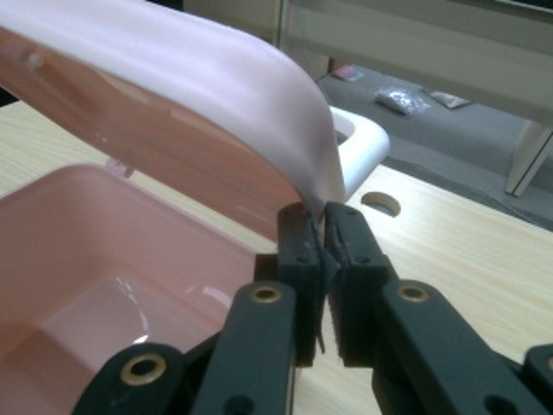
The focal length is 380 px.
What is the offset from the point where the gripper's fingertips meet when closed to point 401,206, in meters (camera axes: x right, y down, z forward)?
(0.146, -0.007, 0.354)

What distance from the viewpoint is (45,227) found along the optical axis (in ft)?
0.920

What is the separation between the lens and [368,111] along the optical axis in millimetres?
1986

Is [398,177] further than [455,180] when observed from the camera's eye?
No

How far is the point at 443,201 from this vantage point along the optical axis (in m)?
0.481

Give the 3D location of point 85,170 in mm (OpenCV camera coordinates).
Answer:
(-141, -27, 279)

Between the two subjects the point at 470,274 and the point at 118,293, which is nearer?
the point at 118,293

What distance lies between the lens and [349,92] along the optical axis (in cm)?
214.1

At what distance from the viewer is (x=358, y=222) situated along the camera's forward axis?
94mm

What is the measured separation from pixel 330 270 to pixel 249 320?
0.026 meters

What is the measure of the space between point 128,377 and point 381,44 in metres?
1.669

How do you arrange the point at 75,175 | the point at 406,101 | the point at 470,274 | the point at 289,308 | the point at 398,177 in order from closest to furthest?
the point at 289,308
the point at 75,175
the point at 470,274
the point at 398,177
the point at 406,101

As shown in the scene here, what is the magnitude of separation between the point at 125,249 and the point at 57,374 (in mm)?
107

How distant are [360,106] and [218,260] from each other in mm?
1918

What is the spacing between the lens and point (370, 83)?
2.240 metres

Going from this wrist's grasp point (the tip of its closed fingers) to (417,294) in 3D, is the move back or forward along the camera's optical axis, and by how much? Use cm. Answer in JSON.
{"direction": "back", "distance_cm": 4.2}

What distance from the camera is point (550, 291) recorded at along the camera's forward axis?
0.384 metres

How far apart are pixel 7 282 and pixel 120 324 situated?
3.54 inches

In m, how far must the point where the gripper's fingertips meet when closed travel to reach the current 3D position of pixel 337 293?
0.036

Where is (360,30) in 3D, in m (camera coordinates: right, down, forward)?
(0.344, -0.726, 1.527)

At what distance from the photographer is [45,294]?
12.07 inches

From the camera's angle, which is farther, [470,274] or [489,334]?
[470,274]

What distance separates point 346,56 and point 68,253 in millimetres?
1567

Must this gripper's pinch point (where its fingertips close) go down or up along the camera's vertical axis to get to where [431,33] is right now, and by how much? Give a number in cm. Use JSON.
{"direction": "up", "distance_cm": 65.3}

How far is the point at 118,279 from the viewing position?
354 millimetres

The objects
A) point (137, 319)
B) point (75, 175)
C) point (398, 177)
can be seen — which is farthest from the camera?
point (398, 177)

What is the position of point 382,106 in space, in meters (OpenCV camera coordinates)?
(0.581, -0.552, 2.041)
